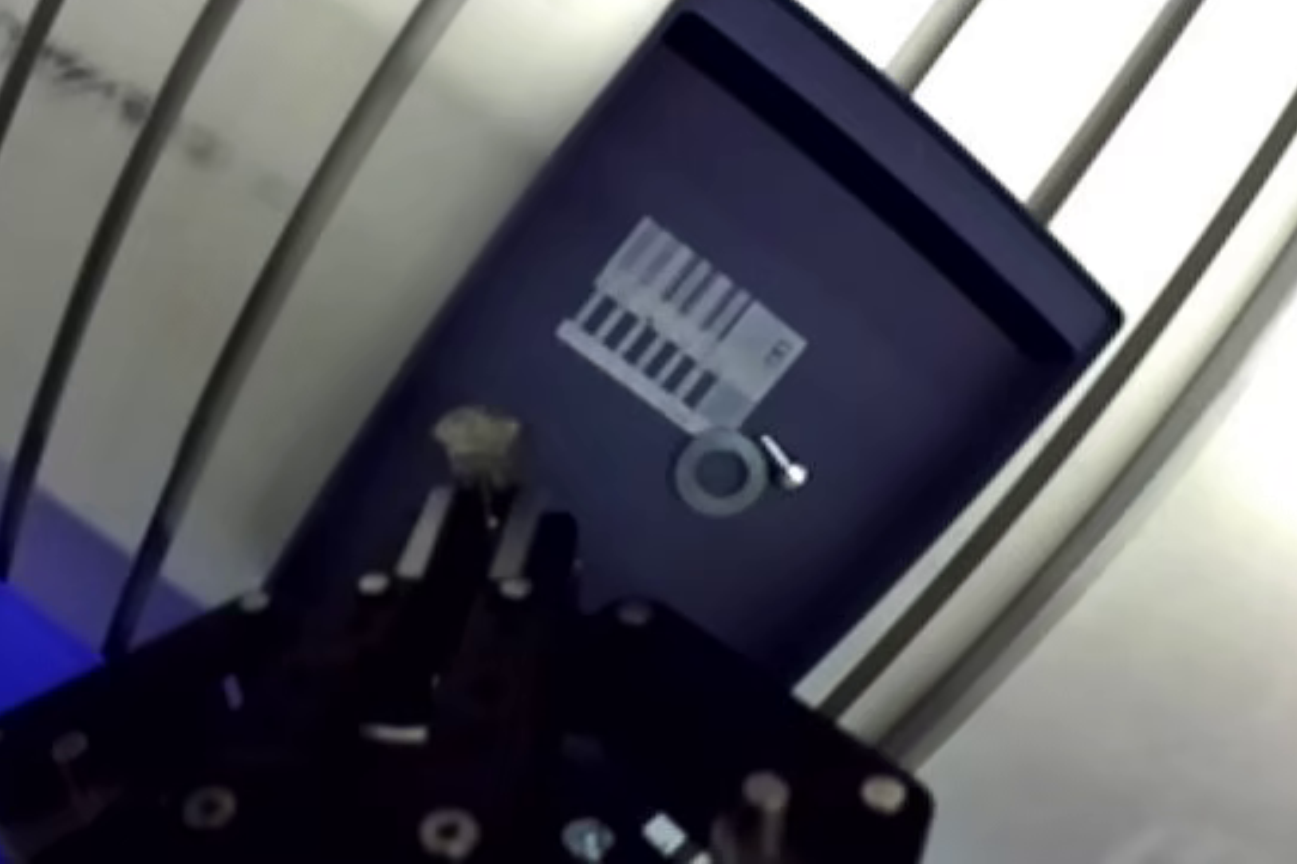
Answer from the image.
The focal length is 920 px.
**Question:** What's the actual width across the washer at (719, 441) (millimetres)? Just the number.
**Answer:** 23

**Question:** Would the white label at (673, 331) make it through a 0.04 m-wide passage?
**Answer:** No.

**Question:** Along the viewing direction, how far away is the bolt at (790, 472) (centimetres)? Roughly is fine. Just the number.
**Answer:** 23

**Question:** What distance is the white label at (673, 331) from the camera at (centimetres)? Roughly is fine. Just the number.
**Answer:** 22

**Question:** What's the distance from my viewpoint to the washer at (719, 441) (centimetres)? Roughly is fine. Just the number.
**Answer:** 23

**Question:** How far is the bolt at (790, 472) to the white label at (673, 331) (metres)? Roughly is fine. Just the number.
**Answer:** 0.05

